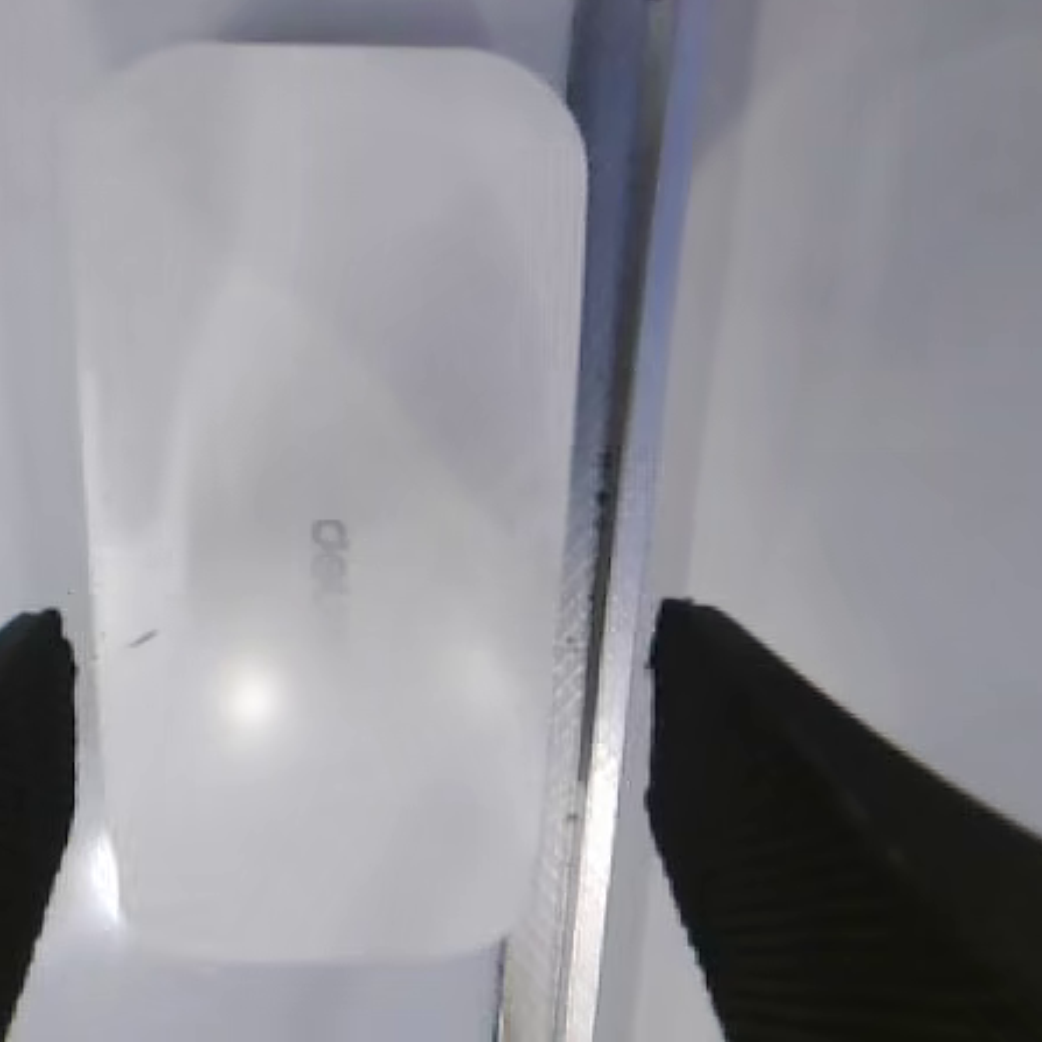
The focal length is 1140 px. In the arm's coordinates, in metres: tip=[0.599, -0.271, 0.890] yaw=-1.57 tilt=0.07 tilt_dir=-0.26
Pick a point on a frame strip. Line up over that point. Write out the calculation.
Frame strip: pixel (614, 392)
Spot straight below the gripper: (347, 502)
Offset right in the image ~ 0.045 m
Offset up in the image ~ 0.008 m
Image right, in the arm's axes = (cos(yaw), sin(yaw)) = (cos(-1.57), sin(-1.57)) = (0.001, -1.000)
Image up, in the arm's axes = (-sin(yaw), cos(yaw)) = (1.000, 0.001)
Move = offset right * image right + offset up * image up = 0.045 * (0.001, -1.000) + 0.008 * (1.000, 0.001) = (0.008, -0.045) m
New position = tip + move = (0.599, -0.271) + (0.008, -0.045) = (0.607, -0.316) m
Distance to move = sqrt(0.008**2 + (-0.045)**2) = 0.046 m
Lined up already (within 0.02 m)? 0.046 >= 0.02, so no
